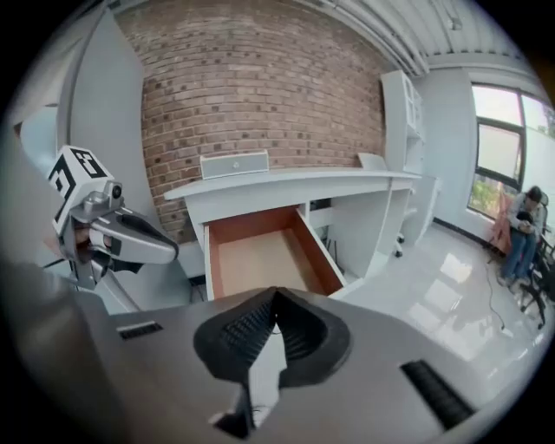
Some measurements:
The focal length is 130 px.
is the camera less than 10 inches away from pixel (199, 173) No
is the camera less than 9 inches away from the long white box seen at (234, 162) No
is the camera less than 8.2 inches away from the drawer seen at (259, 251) No
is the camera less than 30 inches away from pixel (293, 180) Yes
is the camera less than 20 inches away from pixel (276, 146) No
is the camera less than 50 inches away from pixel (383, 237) Yes
